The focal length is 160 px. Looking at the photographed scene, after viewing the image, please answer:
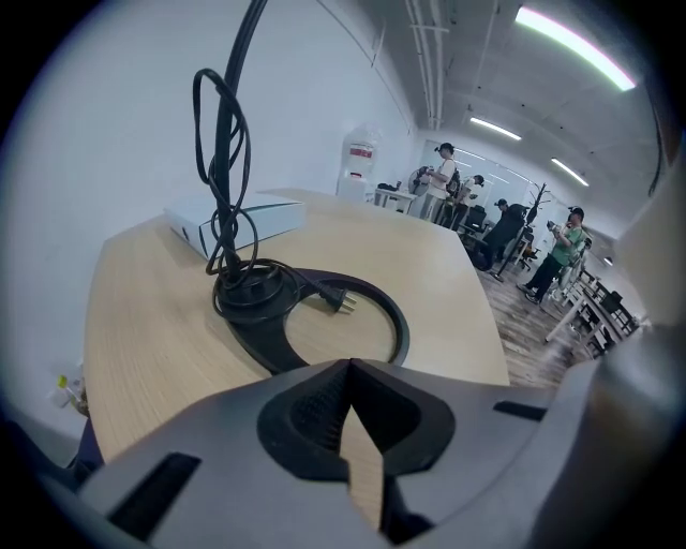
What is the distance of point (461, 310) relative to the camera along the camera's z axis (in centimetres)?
21.9

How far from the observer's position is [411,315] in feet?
0.646

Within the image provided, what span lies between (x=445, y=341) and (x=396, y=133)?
10.936ft

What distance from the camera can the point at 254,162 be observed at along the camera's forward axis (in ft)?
2.181

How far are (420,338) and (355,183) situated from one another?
5.002 ft

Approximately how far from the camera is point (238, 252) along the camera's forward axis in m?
0.252

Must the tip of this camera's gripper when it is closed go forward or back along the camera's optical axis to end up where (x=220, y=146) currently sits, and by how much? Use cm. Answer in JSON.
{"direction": "back", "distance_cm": 3.1}

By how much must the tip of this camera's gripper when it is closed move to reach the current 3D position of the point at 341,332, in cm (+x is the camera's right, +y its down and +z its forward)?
(-1.4, 0.5, 5.2)

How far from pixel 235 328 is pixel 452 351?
230 mm

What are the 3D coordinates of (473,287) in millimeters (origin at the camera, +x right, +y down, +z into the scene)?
(259, 24, 282)

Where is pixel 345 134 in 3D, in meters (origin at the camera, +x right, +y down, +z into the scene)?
(-0.012, -1.294, 1.188)

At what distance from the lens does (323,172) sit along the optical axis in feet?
3.912

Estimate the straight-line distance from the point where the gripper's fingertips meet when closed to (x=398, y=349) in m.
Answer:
0.061

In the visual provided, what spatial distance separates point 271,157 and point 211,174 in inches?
36.65

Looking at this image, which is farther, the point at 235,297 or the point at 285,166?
the point at 285,166

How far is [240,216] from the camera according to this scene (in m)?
0.230

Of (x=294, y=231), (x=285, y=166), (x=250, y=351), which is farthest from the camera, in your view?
(x=285, y=166)

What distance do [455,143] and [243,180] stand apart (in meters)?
5.647

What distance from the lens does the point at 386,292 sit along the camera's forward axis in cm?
22.8

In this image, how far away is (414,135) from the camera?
3274 millimetres

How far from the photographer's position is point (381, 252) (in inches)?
13.10

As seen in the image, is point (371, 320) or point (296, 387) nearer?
point (296, 387)

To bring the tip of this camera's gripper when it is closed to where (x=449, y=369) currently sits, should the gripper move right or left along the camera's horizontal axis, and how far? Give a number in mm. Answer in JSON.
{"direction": "right", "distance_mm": 100}

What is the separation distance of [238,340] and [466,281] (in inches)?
15.67

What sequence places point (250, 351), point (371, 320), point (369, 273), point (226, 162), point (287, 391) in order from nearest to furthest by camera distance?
1. point (287, 391)
2. point (226, 162)
3. point (250, 351)
4. point (371, 320)
5. point (369, 273)

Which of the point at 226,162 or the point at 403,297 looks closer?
the point at 226,162

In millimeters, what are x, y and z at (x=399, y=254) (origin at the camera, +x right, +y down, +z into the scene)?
(114, -47, 339)
